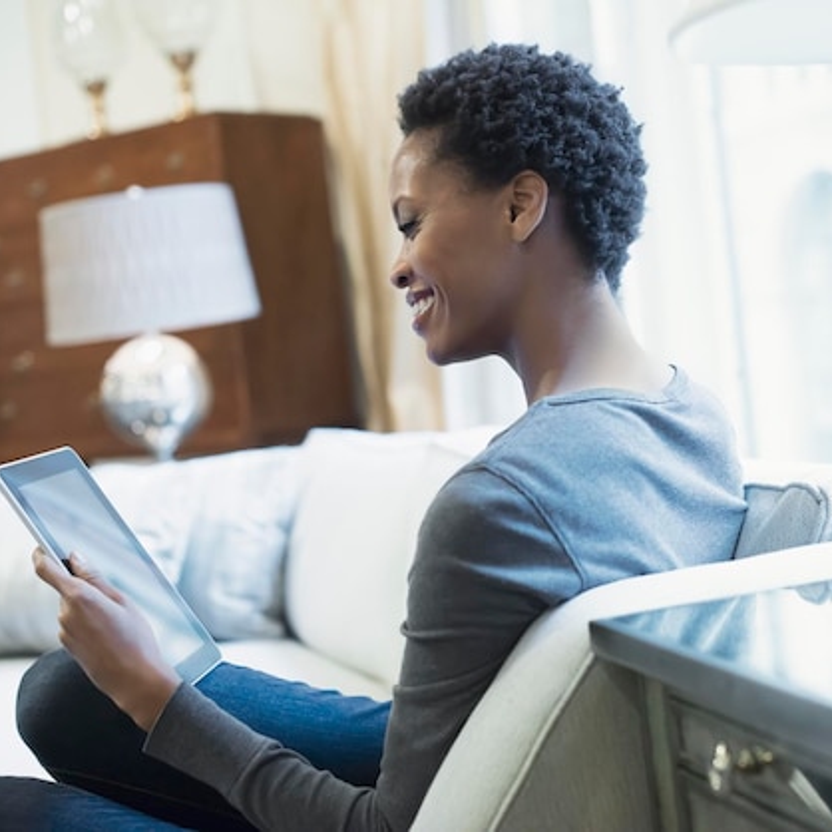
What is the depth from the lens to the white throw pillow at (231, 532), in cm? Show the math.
Edges: (247, 452), (230, 640)
True span across the view ≈ 31.0 cm
Apparent span = √((247 − 230)² + (640 − 452)²) = 189 px
Focal length ≈ 1670 px
Depth = focal length × true span ÷ apparent span = 1670 × 31.0 ÷ 189 = 273.9 cm
